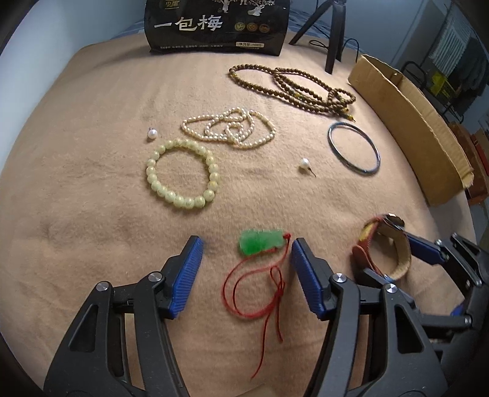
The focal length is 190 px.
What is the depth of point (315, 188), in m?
0.148
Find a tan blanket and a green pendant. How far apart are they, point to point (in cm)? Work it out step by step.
Tan blanket: at (92, 198), depth ~ 12.0 cm
Green pendant: at (260, 241), depth ~ 12.4 cm
Difference across the image ~ 14.2 cm
Depth difference = 12.4 - 12.0 = 0.4 cm
Distance = sqrt(difference across the image**2 + depth difference**2) = sqrt(14.2**2 + 0.4**2) = 14.2 cm
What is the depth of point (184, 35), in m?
0.217
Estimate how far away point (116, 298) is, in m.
0.060
